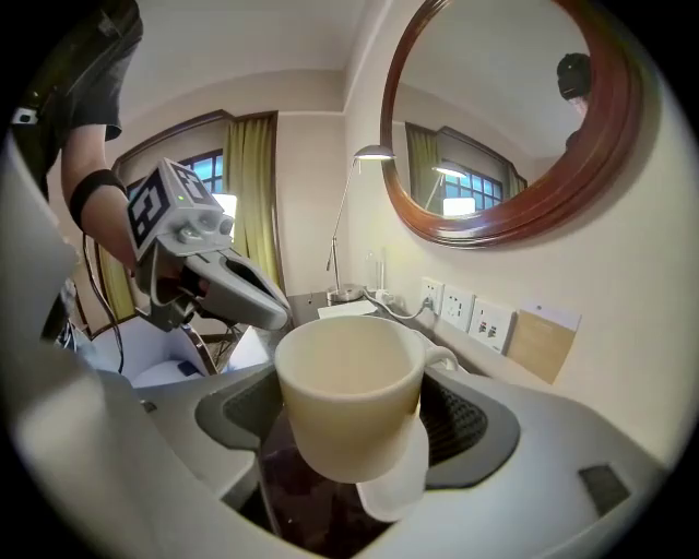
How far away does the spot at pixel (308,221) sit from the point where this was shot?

1.272 metres

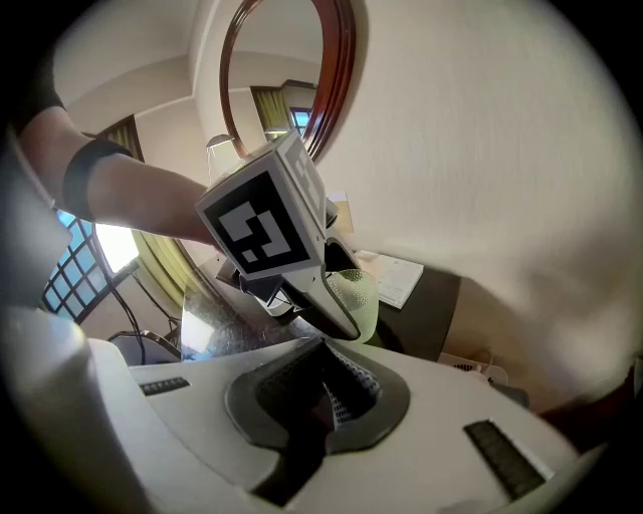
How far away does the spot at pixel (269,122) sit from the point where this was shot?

0.429 metres

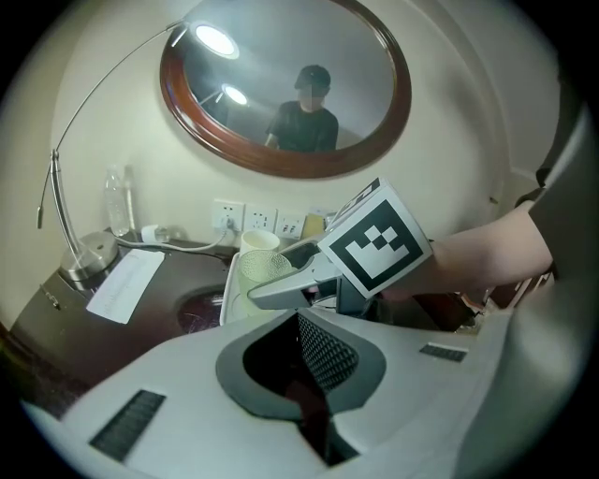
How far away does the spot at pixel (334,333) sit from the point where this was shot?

0.069 metres

